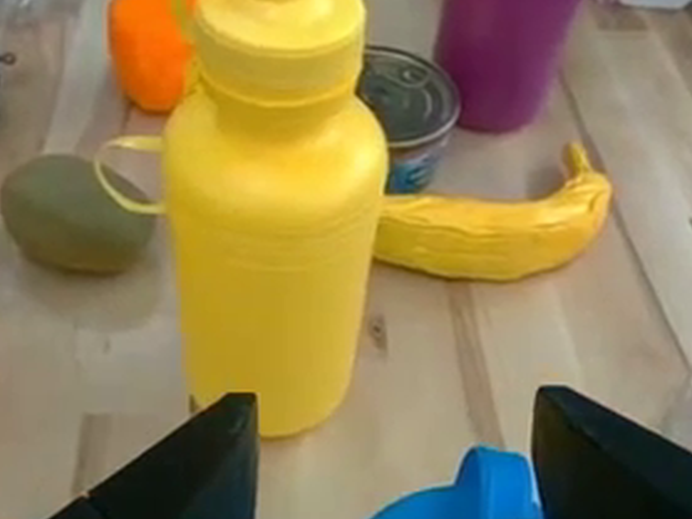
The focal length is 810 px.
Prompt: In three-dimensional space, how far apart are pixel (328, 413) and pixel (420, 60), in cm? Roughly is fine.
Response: Just about 21 centimetres.

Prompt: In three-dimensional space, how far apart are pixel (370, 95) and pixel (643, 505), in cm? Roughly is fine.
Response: Just about 36 centimetres.

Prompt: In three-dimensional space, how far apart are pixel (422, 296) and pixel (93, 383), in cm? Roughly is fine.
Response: Just about 16 centimetres.

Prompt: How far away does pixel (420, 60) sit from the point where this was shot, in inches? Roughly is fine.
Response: The camera is 18 inches from pixel (420, 60).

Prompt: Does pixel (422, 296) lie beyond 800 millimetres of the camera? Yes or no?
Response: no

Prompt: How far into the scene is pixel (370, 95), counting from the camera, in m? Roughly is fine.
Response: 0.42 metres.

